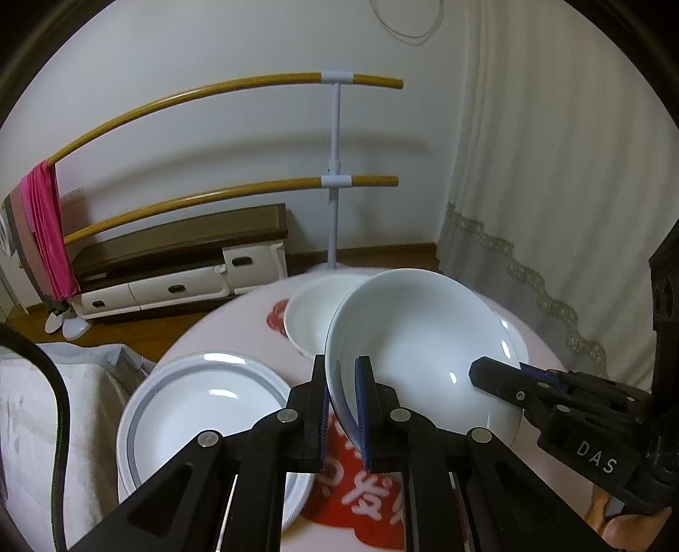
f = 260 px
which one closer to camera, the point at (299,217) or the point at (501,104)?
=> point at (501,104)
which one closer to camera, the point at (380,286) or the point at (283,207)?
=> point at (380,286)
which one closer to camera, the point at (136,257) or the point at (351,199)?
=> point at (136,257)
